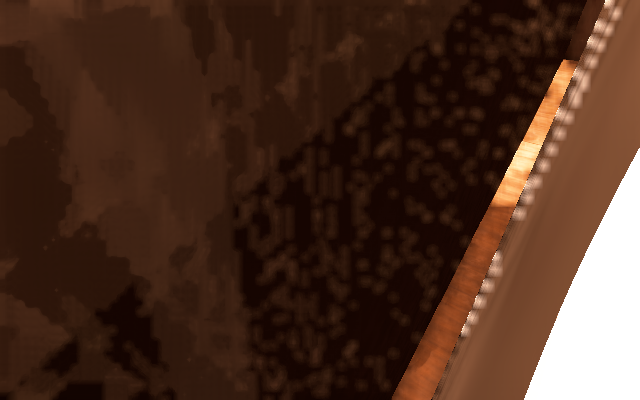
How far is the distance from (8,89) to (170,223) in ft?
0.191

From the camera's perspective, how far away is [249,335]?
19.0 cm

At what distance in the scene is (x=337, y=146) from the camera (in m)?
0.195

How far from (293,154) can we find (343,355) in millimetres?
293

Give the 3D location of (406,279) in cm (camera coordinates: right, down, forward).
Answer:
(13.7, 12.6, 52.0)

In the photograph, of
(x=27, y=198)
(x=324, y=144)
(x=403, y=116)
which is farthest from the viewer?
(x=403, y=116)

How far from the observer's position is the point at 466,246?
1296 mm

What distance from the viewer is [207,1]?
0.328 feet

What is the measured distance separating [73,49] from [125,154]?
29 millimetres

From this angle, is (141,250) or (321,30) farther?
(321,30)

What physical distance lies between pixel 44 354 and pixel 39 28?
0.090 metres

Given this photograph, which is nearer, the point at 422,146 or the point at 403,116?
the point at 403,116

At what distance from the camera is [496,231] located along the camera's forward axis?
1.418 m

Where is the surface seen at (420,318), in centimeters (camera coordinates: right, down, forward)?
(26.8, 31.6, 87.9)

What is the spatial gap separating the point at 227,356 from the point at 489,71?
492 millimetres

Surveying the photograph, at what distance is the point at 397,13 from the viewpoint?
19.7cm

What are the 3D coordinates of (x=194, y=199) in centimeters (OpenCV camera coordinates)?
(-4.7, 0.0, 12.3)

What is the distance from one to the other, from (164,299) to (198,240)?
0.026 metres

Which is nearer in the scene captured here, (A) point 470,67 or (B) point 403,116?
(B) point 403,116

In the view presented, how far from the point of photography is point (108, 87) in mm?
86

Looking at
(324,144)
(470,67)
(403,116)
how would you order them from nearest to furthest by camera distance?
(324,144) → (403,116) → (470,67)

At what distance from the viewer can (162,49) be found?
0.094 metres

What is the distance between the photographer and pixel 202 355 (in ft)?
0.527
